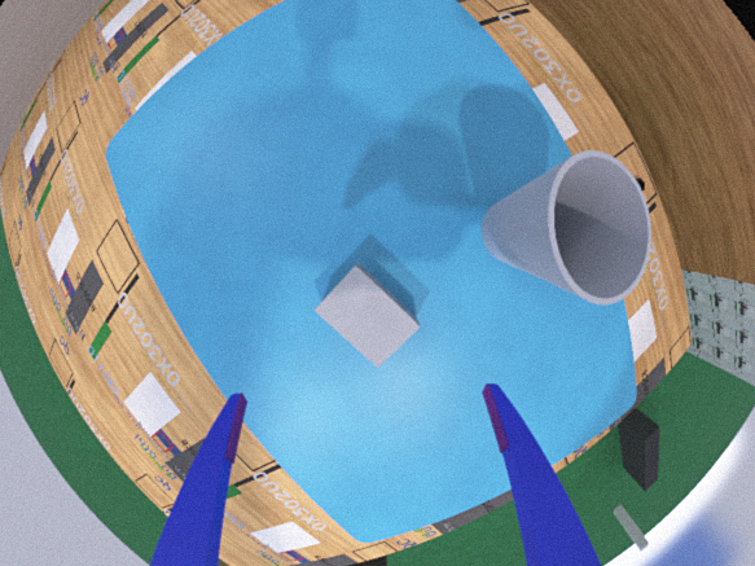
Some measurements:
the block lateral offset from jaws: Right by 5 millimeters.
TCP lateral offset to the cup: Right by 141 millimeters.
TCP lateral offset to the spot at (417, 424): Right by 49 millimeters.
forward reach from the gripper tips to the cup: 71 millimeters.
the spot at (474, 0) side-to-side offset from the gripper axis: Right by 114 millimeters.
